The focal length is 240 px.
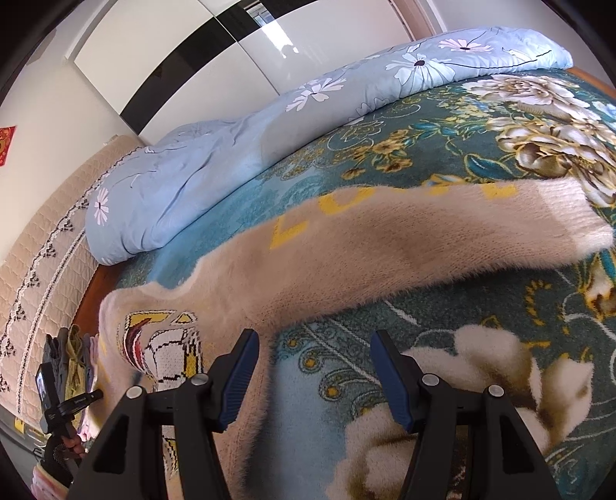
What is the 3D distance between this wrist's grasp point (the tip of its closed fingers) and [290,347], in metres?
0.061

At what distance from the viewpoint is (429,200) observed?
0.499 ft

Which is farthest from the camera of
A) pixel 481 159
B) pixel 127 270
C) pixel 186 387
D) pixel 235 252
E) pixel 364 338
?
pixel 127 270

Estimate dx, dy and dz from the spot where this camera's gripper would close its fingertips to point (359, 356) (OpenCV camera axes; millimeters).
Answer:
(29, 19, 19)

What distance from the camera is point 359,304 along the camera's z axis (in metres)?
0.164

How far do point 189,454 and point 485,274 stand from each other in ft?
0.575

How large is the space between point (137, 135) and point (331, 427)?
2.129 m

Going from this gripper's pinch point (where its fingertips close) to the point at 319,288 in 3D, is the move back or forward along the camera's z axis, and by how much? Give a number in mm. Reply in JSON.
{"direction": "forward", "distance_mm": 41}

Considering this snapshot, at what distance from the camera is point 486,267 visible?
117 mm

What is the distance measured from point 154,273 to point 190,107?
140.7 cm

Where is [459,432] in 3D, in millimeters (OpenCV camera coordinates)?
(79, 86, 87)

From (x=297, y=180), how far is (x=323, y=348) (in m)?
0.276

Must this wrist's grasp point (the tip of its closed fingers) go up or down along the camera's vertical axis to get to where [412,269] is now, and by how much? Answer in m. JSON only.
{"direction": "up", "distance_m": 0.038}

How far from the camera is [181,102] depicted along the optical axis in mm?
1156

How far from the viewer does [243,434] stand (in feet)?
0.477

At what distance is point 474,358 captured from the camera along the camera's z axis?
105 millimetres

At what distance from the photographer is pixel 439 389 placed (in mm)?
68

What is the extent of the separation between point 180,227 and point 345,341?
23.22 inches

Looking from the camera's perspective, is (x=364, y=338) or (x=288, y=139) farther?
(x=288, y=139)

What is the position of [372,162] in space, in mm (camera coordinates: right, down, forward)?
(76, -139, 272)

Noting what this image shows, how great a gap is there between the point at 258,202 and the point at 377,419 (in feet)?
1.186

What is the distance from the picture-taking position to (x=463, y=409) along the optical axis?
61 mm

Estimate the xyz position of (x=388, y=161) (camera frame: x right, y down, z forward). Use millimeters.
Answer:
(92, -135, 257)

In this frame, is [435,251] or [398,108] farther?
[398,108]

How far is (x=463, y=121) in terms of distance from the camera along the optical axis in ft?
0.736

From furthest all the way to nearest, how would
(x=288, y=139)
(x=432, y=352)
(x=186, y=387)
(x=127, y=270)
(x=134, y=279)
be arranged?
1. (x=127, y=270)
2. (x=134, y=279)
3. (x=288, y=139)
4. (x=432, y=352)
5. (x=186, y=387)

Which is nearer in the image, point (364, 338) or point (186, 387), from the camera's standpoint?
point (186, 387)
